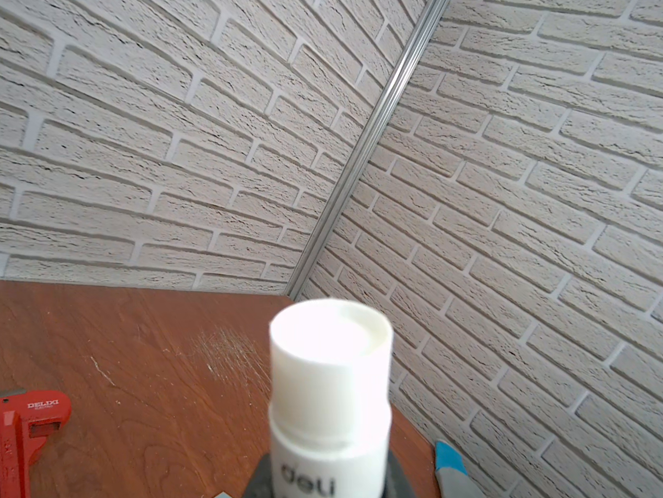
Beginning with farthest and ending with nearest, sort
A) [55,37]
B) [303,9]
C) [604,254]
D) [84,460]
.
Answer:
[303,9] > [604,254] > [55,37] > [84,460]

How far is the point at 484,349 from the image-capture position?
0.674 meters

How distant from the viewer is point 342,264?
89.4 centimetres

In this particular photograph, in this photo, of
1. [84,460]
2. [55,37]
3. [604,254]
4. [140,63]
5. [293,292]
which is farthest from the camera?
[293,292]

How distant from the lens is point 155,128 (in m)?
0.559

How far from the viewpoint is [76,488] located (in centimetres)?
30.2

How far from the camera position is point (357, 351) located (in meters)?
0.065

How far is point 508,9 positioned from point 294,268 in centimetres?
70.7

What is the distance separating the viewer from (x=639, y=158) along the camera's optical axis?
0.573 meters

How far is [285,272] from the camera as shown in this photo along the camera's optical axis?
0.934m

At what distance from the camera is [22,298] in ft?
1.510

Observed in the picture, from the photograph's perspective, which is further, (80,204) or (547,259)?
(547,259)

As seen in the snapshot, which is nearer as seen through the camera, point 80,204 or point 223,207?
point 80,204

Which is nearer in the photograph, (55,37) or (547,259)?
(55,37)

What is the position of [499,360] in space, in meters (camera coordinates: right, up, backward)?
(0.316, -0.198, -0.659)

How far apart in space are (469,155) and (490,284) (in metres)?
0.251

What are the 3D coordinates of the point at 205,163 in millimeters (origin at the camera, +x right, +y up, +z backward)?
(-229, 142, -644)

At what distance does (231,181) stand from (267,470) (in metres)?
0.670

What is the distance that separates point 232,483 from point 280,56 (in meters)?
0.622

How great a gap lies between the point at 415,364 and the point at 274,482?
2.409 ft

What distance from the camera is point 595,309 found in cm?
58.2

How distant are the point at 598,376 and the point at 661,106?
408 millimetres

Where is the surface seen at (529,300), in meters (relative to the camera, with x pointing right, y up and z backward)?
(0.360, -0.089, -0.640)
